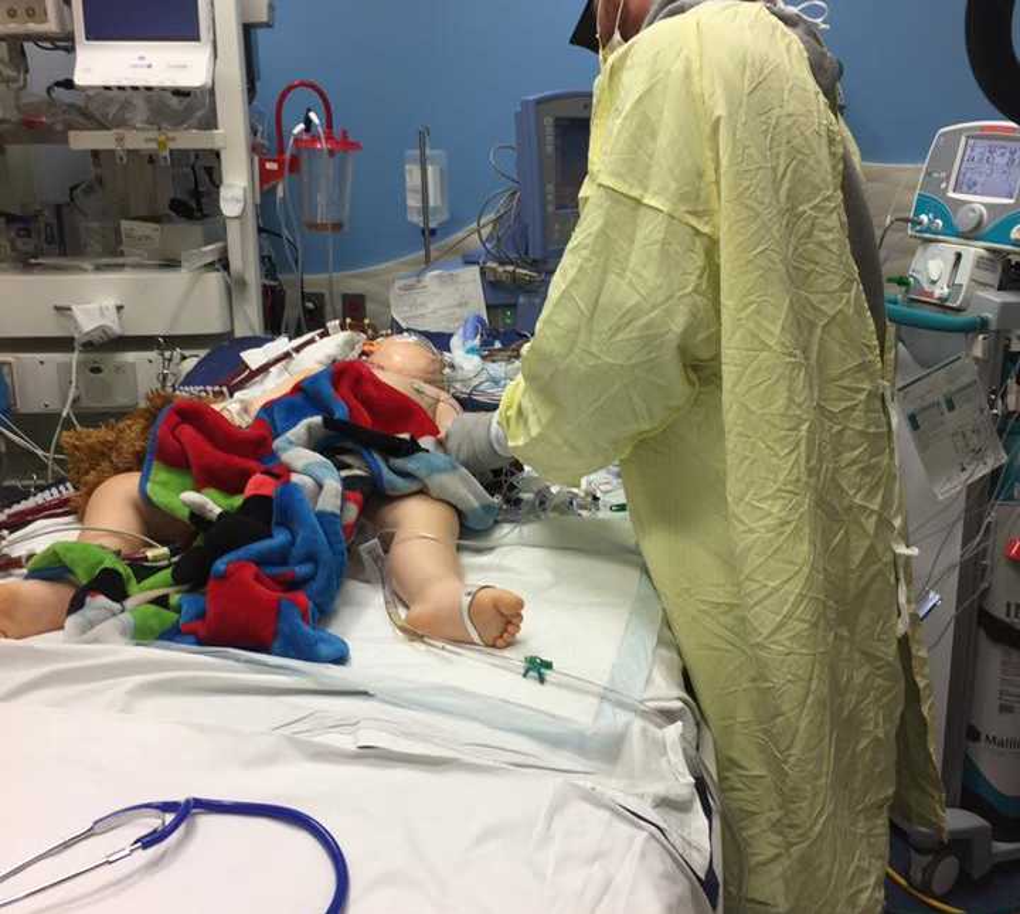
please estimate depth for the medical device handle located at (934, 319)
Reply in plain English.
It's roughly 216 centimeters from the lens.

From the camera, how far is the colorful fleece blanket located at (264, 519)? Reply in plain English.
Estimated at 171 centimeters.

